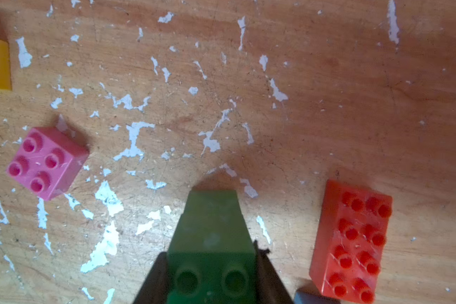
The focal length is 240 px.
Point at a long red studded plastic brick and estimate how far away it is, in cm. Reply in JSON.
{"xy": [357, 209], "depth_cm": 13.6}
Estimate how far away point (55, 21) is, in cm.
15.3
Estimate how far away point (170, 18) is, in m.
0.153
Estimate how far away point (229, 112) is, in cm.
15.5
